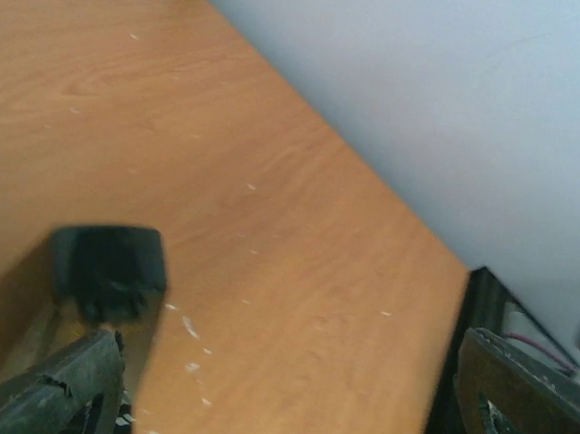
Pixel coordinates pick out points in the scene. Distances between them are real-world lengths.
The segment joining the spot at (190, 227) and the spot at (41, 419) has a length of 35 centimetres.
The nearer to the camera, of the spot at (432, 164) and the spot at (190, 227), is the spot at (190, 227).
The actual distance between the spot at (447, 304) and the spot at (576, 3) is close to 42 centimetres.
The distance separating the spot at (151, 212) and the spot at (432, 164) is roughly 46 centimetres.
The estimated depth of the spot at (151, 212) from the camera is 39 centimetres.
